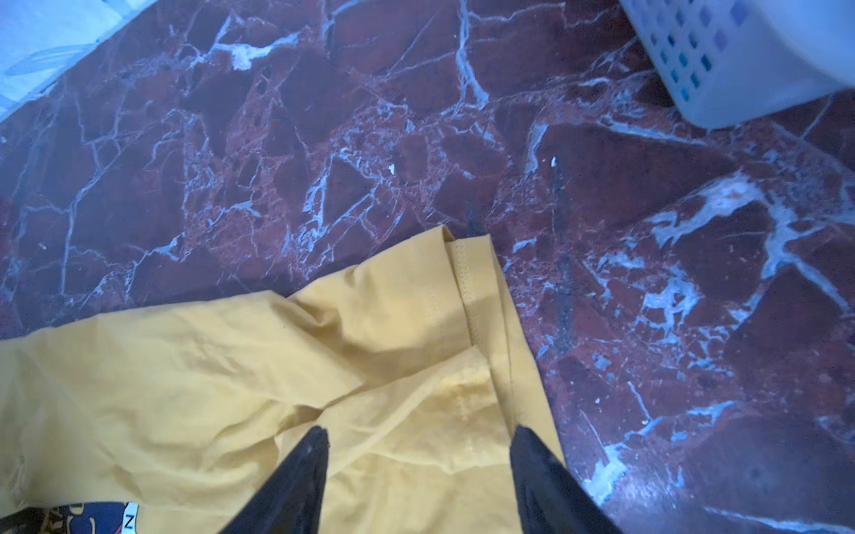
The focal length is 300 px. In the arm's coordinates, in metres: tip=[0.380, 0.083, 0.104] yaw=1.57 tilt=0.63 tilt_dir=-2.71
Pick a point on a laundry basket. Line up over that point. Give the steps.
Laundry basket: pixel (737, 62)
Going straight down, the gripper lands at: (453, 378)
Offset right in the picture ≈ 0.115 m
Offset up in the picture ≈ 0.123 m
Picture right, in the arm's axes = (cos(yaw), sin(yaw)) = (cos(1.57), sin(1.57)) = (0.001, 1.000)
Picture up, in the arm's axes = (-sin(yaw), cos(yaw)) = (-1.000, 0.001)
Move = offset right × picture right + offset up × picture up = 0.115 × (0.001, 1.000) + 0.123 × (-1.000, 0.001) = (-0.123, 0.115) m
New position = tip + move = (0.380, 0.083) + (-0.123, 0.115) = (0.257, 0.198) m
Distance to move = √((-0.123)² + 0.115²) = 0.168 m
Lined up to begin with (within 0.02 m)? 0.168 ≥ 0.02, so no
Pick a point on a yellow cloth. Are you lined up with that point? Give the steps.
Yellow cloth: pixel (158, 405)
Going straight down, the gripper lands at: (453, 378)
Offset right in the picture ≈ -0.231 m
Offset up in the picture ≈ -0.034 m
Picture right, in the arm's axes = (cos(yaw), sin(yaw)) = (cos(1.57), sin(1.57)) = (0.001, 1.000)
Picture up, in the arm's axes = (-sin(yaw), cos(yaw)) = (-1.000, 0.001)
Move = offset right × picture right + offset up × picture up = -0.231 × (0.001, 1.000) + (-0.034) × (-1.000, 0.001) = (0.034, -0.231) m
New position = tip + move = (0.380, 0.083) + (0.034, -0.231) = (0.414, -0.148) m
Distance to move = √(0.034² + (-0.231)²) = 0.233 m
Lined up (within 0.02 m)? 0.233 ≥ 0.02, so no
